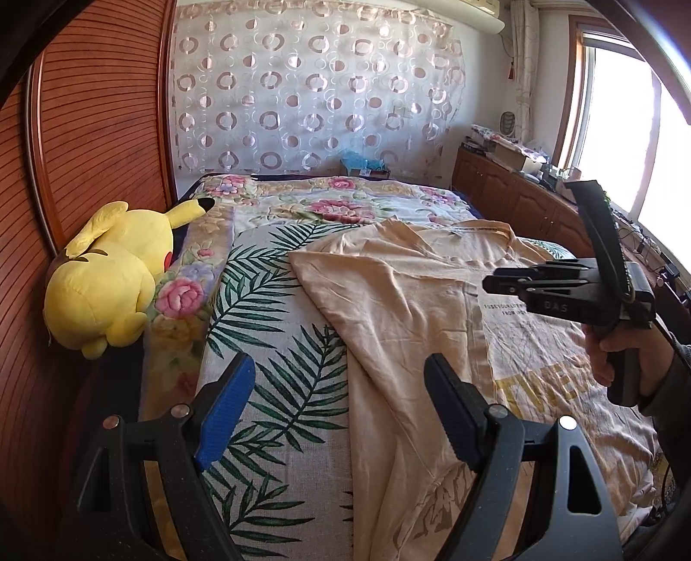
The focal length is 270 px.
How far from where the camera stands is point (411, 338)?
215mm

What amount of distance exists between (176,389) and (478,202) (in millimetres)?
2124

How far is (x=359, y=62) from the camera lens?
1.36 metres

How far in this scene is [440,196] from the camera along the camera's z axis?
1.34 meters

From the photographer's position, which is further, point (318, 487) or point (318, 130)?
point (318, 130)

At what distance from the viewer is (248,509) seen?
10.7 centimetres

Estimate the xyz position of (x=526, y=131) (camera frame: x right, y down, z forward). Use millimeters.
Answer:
(1492, -1259, 1434)

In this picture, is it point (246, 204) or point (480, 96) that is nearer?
point (246, 204)

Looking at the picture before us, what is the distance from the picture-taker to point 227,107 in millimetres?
1420

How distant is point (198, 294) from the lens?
524 millimetres

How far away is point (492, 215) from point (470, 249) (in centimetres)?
166.0

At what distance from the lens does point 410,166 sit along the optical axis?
1.93 meters

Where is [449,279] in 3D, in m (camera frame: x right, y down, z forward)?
(0.124, -0.012, 0.281)

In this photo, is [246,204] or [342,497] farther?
[246,204]

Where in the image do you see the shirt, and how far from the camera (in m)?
(410,311), 0.240 m

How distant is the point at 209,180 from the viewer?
1097 millimetres

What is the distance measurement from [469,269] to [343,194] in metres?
0.98

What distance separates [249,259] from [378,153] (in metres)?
1.91
